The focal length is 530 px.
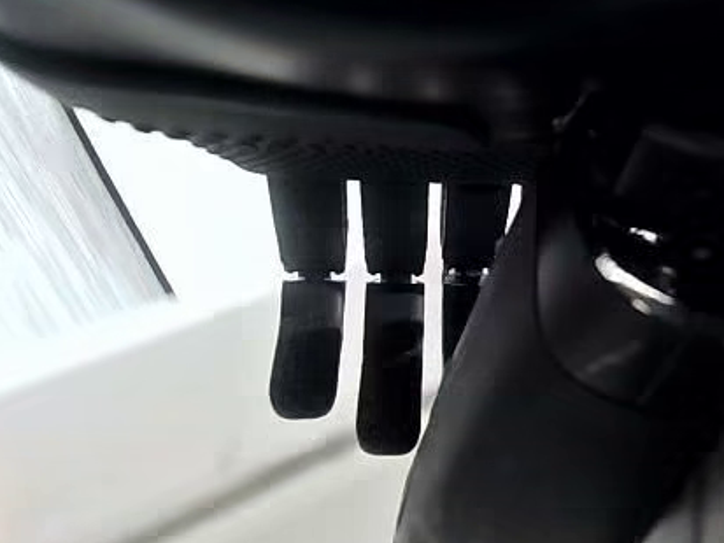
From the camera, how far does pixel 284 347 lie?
0.504 feet

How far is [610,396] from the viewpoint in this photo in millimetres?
56

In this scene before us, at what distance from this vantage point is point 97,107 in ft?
0.228

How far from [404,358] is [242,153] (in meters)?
0.078

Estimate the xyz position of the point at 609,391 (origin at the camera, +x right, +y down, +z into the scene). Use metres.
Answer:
(0.028, 0.014, 0.056)

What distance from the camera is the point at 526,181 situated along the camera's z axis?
7.8 centimetres

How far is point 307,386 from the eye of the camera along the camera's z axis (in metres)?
0.150

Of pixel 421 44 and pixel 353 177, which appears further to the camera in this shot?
pixel 353 177

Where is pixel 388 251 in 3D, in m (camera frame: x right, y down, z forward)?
(0.007, -0.005, 0.141)

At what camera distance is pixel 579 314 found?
55mm

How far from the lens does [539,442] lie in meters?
0.066

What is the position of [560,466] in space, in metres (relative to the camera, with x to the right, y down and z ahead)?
(0.026, 0.026, 0.066)

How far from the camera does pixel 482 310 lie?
7.2cm

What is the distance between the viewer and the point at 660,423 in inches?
2.21

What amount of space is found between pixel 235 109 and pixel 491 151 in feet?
0.104

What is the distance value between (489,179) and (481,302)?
0.020m

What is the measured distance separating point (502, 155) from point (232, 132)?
35mm

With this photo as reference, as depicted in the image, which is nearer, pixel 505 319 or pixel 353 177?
pixel 505 319

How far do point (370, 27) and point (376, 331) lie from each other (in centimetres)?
10.2

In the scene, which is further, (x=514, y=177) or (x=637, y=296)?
(x=514, y=177)
